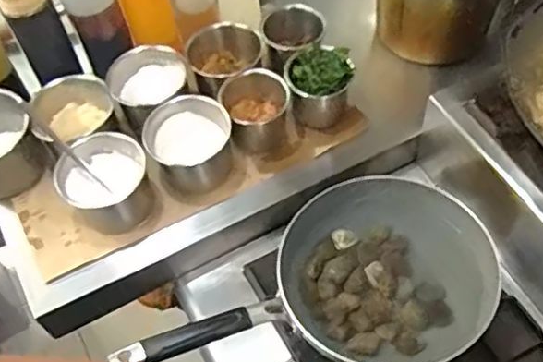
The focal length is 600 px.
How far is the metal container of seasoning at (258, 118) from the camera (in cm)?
88.6
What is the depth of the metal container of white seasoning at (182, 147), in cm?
84.2
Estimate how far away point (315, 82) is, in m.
0.855
